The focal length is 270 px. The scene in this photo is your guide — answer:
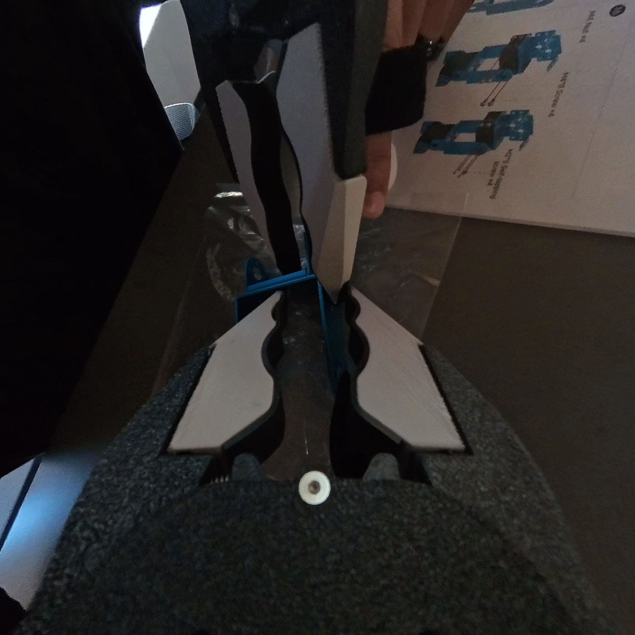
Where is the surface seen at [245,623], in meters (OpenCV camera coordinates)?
(-0.010, 0.043, 0.037)

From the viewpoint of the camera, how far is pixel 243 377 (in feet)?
0.266

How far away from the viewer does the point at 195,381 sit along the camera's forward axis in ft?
0.261

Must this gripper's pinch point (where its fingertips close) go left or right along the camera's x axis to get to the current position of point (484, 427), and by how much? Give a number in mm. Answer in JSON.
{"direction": "right", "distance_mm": 43}

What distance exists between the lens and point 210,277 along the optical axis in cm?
20.4

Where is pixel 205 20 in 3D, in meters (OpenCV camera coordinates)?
(-0.043, -0.113, 0.101)

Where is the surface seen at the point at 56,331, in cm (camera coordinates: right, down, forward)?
(-22.0, 1.2, 22.4)

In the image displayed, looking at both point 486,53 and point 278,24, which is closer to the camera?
point 278,24

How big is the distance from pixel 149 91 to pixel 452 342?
0.341 metres

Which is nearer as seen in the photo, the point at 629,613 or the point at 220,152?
the point at 629,613

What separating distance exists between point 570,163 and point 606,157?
1.2 centimetres

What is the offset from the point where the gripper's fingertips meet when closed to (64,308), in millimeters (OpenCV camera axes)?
(-211, 8, 71)

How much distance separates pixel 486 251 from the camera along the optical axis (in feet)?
0.430

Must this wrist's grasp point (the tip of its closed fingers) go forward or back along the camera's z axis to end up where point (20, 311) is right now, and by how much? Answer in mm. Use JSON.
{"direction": "forward", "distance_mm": 46}

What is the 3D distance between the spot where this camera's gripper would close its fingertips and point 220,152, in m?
0.156

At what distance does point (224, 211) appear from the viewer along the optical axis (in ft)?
0.672

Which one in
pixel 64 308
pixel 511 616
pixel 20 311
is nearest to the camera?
pixel 511 616

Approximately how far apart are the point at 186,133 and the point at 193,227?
0.326 m

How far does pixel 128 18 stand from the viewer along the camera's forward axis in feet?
0.730

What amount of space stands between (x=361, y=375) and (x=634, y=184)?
14.3cm

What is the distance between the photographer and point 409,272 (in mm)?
145

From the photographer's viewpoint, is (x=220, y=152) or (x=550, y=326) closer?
(x=550, y=326)

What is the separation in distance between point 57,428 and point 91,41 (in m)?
0.330

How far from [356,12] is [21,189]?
24.0 cm

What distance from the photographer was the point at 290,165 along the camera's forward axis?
0.456 ft

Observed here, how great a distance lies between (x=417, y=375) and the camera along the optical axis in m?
0.081

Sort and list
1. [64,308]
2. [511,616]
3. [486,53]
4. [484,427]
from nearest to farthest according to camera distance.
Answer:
[511,616]
[484,427]
[486,53]
[64,308]
